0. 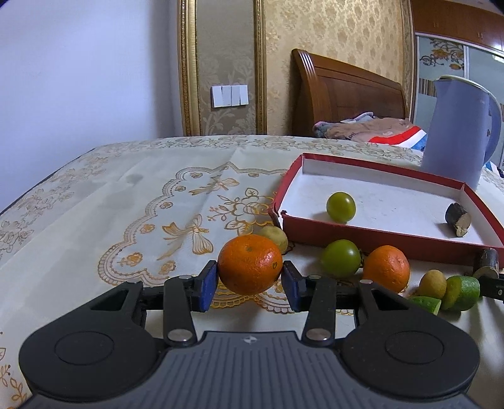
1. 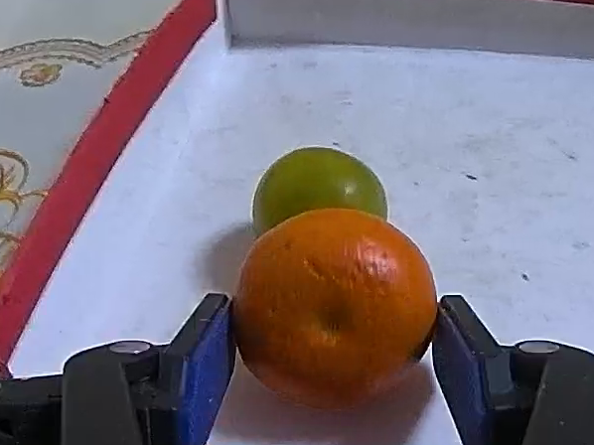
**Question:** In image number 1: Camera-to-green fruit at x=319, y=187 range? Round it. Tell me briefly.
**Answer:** Maybe 7 inches.

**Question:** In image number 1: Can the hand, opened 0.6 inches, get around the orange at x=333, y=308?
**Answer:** No

